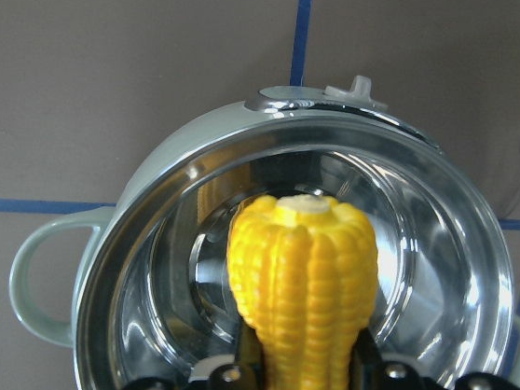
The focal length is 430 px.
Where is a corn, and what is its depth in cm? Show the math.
Pixel: (302, 255)
Endpoints: (236, 299), (374, 299)
Apparent span = 374 - 236 = 138 px
Actual span ≈ 4.3 cm
Distance = focal length × actual span / apparent span = 430 × 4.3 / 138 = 13.4 cm
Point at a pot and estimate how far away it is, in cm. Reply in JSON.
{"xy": [180, 193], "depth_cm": 21.2}
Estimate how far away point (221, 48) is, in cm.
32.3
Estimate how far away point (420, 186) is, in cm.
24.0
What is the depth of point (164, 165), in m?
0.210
